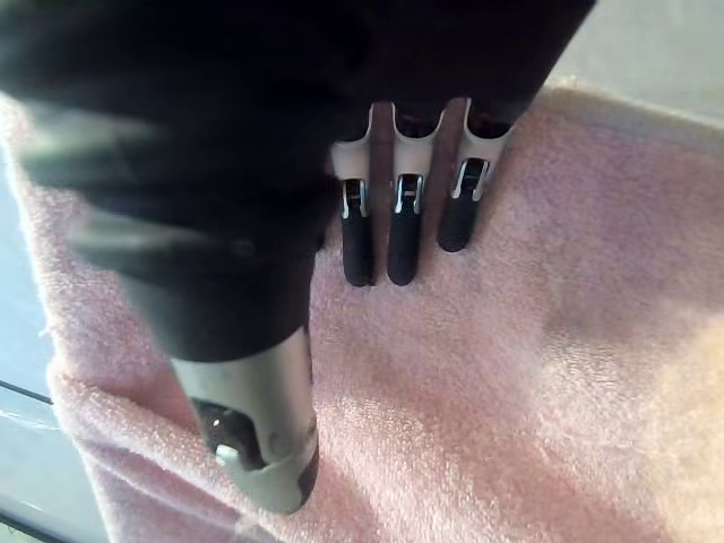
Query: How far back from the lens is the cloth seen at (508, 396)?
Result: 5.9 inches
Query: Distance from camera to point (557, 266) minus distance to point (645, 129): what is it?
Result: 1.0 inches
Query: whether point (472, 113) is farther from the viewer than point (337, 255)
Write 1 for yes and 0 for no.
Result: 0
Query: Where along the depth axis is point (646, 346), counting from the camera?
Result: 5.7 inches
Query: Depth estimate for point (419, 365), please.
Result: 6.2 inches
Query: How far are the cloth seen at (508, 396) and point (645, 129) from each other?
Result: 4.5 inches
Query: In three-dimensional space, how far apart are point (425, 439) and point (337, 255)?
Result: 3.6 inches
